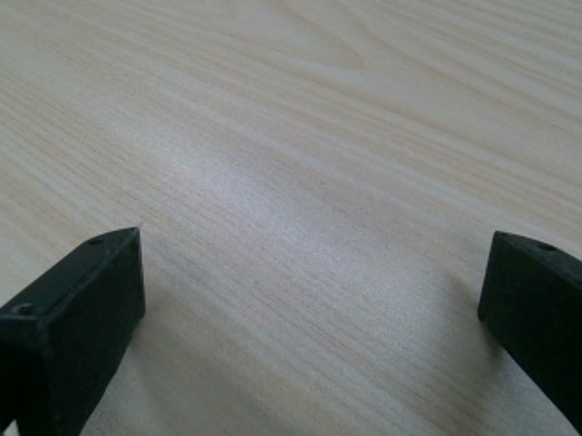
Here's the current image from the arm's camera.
Q1. Does the spot at column 368, row 249 lie beyond 6 centimeters of the camera?
A1. yes

Q2. Pick the farther one: the spot at column 211, row 278 or the spot at column 413, row 35.
A2. spot at column 413, row 35

Q3. How far from the spot at column 75, row 177 is the spot at column 50, row 120? (in centimeters) Leave out the unit.
A3. 2.7

Q4. Q: distance between the spot at column 57, row 46 and the spot at column 288, row 251? (in centimeters) Leave out the unit.
A4. 12.1

Q5. closer to camera: the spot at column 57, row 46 or the spot at column 75, row 177?
A5. spot at column 75, row 177

Q6. What's the camera depth reading for the spot at column 288, row 251? (in centimeters) Leave out the unit.
A6. 10.9

Q7. What's the depth to the spot at column 50, row 120? (in centimeters) Leave out the unit.
A7. 12.8

